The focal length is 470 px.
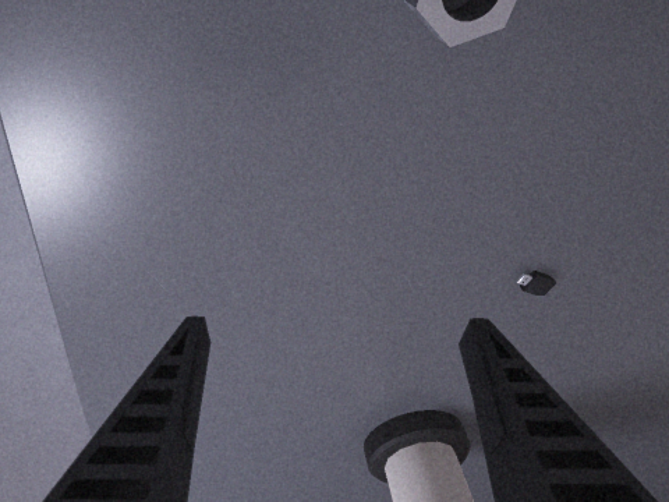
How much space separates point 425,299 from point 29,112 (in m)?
0.245

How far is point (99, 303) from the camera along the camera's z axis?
0.272 metres

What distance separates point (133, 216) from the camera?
240 mm

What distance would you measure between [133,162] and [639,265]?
1.056 ft

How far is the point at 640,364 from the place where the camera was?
0.409 metres

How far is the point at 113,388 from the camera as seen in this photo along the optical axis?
32.1 cm

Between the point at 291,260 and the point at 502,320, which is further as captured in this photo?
the point at 502,320

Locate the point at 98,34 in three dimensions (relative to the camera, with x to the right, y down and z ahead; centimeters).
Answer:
(-9.6, -8.8, 18.6)

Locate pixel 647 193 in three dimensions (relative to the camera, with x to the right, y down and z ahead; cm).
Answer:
(18.1, -3.4, 29.2)

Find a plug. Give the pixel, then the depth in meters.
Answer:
(535, 283), 0.316 meters

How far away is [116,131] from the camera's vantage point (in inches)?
8.32

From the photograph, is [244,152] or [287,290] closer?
[244,152]

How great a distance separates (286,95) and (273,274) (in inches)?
4.25

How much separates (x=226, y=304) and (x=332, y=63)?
156 millimetres

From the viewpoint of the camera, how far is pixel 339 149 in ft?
0.781

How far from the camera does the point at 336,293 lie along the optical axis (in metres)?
0.300

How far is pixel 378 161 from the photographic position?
0.808 feet
